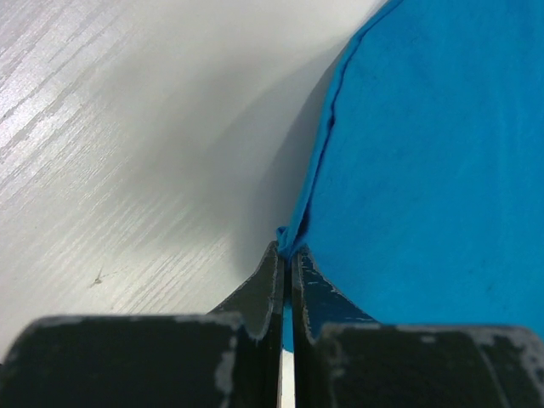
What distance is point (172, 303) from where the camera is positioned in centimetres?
17.8

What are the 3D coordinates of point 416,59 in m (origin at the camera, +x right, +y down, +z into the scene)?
(0.072, -0.072, 0.179)

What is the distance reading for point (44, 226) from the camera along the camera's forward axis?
0.487ft

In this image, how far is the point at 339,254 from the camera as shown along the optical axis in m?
0.196

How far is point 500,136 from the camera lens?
0.207 m

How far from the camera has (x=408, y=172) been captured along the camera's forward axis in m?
0.195

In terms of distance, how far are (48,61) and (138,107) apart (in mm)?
32

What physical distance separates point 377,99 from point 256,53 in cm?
6.4

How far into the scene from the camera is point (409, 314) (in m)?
0.223

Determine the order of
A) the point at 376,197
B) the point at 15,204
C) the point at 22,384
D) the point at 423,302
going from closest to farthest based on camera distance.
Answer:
the point at 22,384, the point at 15,204, the point at 376,197, the point at 423,302

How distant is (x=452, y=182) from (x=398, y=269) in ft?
0.194

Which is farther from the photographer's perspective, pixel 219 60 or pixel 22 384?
pixel 219 60

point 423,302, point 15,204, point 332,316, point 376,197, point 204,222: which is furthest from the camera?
point 423,302

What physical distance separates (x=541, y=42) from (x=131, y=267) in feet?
0.807

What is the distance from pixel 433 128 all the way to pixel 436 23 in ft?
0.170

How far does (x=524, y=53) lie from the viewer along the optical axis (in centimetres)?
19.5

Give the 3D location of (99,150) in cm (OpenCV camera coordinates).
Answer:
(-6.7, -2.1, 14.8)

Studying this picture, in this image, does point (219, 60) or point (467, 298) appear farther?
point (467, 298)

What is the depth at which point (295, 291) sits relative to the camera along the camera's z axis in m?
0.095

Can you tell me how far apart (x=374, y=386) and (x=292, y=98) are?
0.506ft

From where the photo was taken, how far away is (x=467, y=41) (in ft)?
0.601

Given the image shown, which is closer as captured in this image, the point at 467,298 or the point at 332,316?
the point at 332,316

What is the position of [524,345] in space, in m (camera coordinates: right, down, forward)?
(0.022, 0.012, 0.031)
